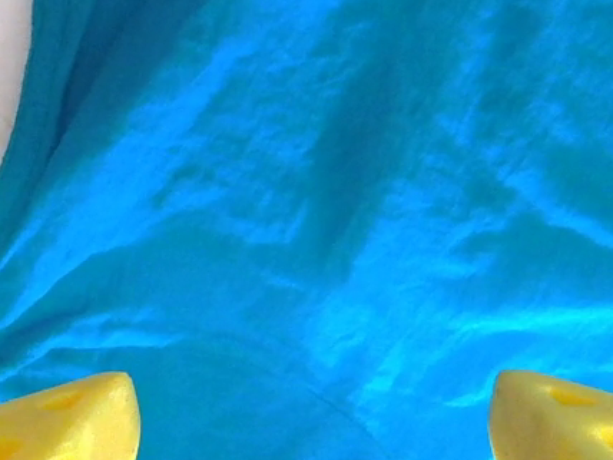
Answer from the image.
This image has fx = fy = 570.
**Report the depth value at the spot at pixel (297, 304). Reply in plain English.**
It's about 203 mm away.

**What's the camera depth reading for the spot at pixel (371, 62)? Reply in plain English.**
The depth is 182 mm.

**Depth reading at the spot at pixel (136, 96)? Reply in plain English.**
Close to 152 mm.

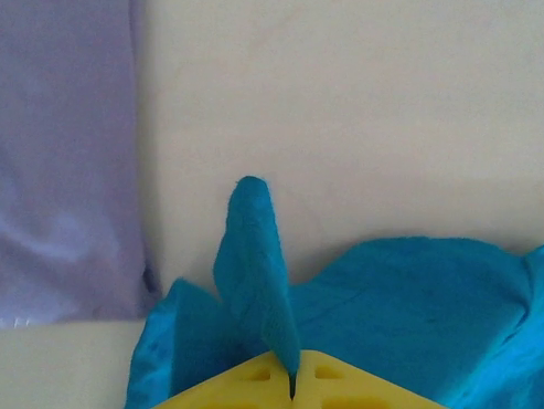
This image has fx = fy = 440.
**Report the depth value at the spot at pixel (426, 200). Reply in plain English.**
It's about 222 mm away.

**What's the camera depth reading for the spot at pixel (270, 358)? Reply in plain English.**
The depth is 86 mm.

**Depth reading at the spot at pixel (73, 157)? Reply in plain English.**
Close to 189 mm.

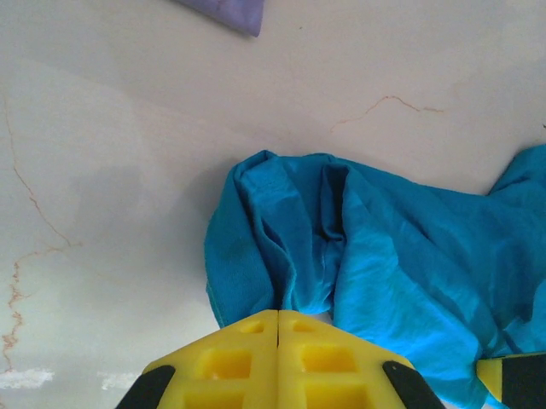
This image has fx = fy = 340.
**Report the depth value at the spot at pixel (260, 163). Reply in plain English.**
It's about 208 mm away.

**What's the camera depth reading for the spot at pixel (293, 218)? Reply in plain English.**
The depth is 209 mm.

**Depth reading at the spot at pixel (322, 274)? Reply in plain English.**
Close to 220 mm.

